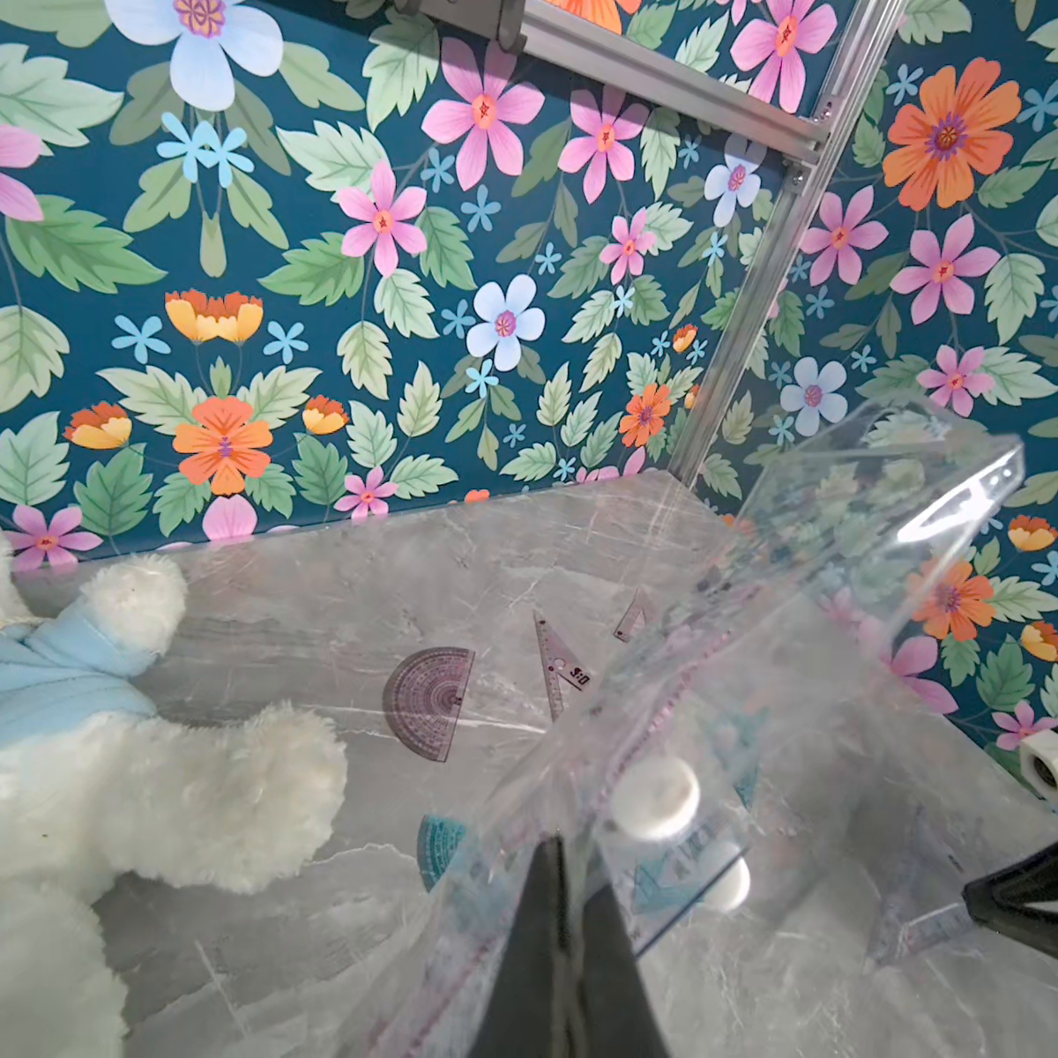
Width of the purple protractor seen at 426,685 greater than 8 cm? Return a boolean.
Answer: False
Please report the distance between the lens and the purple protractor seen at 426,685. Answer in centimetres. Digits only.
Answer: 45.6
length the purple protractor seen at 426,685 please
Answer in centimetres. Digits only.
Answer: 8.2
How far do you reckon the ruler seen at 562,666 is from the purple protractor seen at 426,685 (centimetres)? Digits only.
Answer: 11.6
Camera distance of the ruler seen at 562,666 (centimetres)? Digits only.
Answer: 51.0
